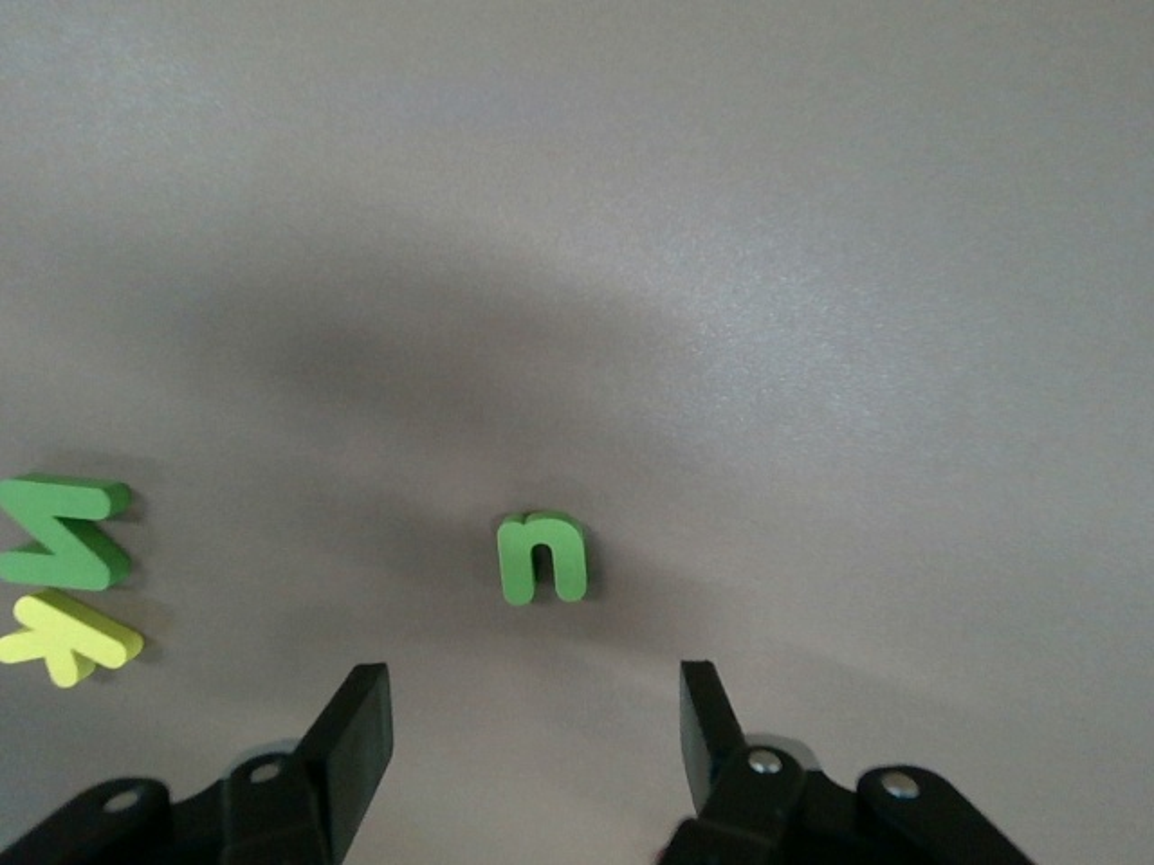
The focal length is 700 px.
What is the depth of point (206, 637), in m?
0.201
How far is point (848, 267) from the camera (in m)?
0.184
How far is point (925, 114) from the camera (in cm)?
17.8
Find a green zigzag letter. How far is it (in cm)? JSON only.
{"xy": [69, 554], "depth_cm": 19.0}
